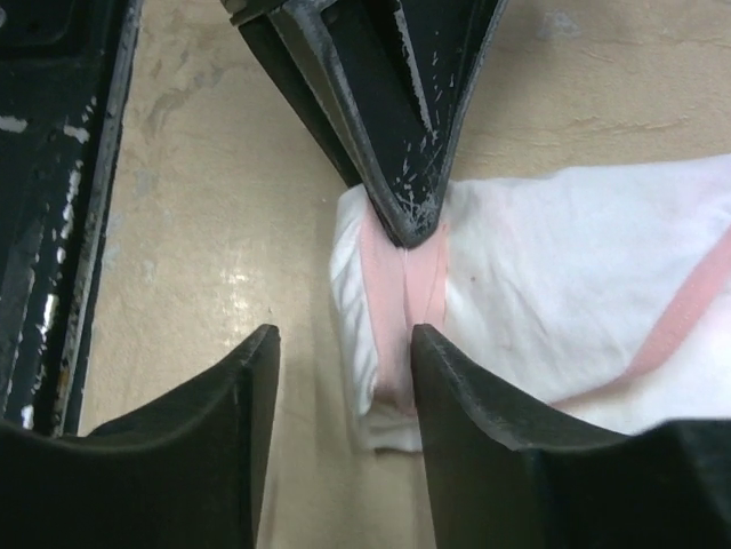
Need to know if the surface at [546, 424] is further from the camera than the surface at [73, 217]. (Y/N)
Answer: N.
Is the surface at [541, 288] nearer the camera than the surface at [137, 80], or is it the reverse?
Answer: surface at [541, 288]
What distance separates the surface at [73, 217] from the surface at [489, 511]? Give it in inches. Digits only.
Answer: 7.1
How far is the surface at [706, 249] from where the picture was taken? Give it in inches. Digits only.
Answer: 6.3
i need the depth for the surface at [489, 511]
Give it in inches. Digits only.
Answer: 2.7
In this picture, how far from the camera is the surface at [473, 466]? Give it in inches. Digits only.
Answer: 3.0
